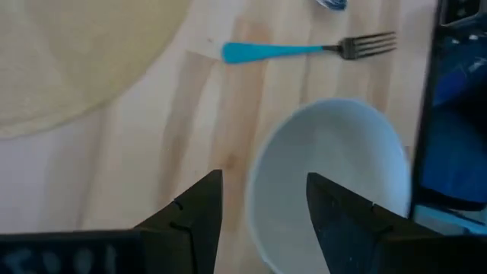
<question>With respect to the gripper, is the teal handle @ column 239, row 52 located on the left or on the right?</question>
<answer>left</answer>
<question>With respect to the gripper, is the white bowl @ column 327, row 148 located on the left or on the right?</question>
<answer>right</answer>
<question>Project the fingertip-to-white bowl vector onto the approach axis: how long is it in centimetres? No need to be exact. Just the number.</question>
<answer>17</answer>
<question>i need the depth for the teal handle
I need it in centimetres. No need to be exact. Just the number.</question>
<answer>25</answer>
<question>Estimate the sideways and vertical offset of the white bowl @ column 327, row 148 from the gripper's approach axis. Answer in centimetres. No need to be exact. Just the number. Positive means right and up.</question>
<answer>9, -5</answer>
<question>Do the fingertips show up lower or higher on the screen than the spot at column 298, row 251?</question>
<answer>higher</answer>
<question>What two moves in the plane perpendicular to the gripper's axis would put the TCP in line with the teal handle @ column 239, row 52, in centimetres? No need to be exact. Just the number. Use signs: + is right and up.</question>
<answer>-2, 5</answer>
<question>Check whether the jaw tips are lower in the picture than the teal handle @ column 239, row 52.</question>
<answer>yes</answer>
